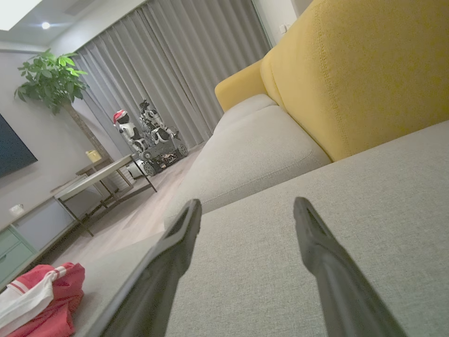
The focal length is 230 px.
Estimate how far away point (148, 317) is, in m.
0.061
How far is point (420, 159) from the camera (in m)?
0.329
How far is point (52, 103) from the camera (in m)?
2.899
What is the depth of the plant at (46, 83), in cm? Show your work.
True span: about 75.7 cm
Endpoints: (20, 99), (75, 67)
Span in the image = sqrt((75 - 20)^2 + (99 - 67)^2) = 64 px
Distance = focal length * true span / span in the image = 230 * 75.7 / 64 = 272.0 cm
